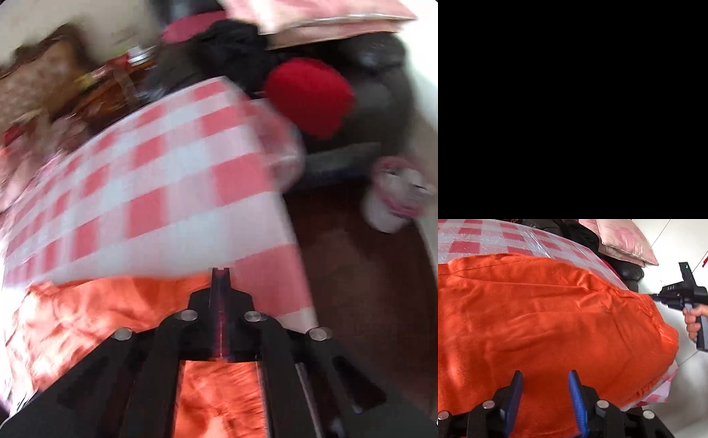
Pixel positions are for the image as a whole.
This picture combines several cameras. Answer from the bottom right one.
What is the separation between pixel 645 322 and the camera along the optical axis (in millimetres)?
306

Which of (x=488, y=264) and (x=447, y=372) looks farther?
(x=488, y=264)

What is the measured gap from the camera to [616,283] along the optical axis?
1.489 feet

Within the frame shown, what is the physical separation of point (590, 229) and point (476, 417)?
3.483 feet

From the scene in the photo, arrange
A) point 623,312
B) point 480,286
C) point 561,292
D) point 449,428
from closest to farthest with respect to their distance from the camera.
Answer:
point 449,428 < point 480,286 < point 561,292 < point 623,312

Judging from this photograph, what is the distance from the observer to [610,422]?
0.207 feet

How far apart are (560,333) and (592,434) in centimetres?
11.7

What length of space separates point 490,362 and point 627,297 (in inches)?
11.53

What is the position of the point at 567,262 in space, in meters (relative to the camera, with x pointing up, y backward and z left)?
(0.159, -0.357, 0.009)

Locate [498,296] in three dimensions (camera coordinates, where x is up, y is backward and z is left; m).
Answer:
(0.037, -0.156, 0.081)

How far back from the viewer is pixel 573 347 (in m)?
0.17

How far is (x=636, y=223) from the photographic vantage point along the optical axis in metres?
1.10

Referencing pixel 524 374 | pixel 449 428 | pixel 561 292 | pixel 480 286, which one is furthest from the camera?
pixel 561 292

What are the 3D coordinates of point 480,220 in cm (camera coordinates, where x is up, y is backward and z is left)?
(34.7, -33.7, 26.5)

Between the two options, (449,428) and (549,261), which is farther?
(549,261)

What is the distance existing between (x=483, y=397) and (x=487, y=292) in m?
0.11

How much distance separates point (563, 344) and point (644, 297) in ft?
0.92

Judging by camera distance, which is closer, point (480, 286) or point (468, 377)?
point (468, 377)

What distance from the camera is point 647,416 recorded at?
0.07 meters

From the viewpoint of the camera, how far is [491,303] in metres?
0.14

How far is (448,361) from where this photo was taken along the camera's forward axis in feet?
0.28

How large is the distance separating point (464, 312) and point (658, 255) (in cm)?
128.9

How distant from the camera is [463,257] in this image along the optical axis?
15.6cm
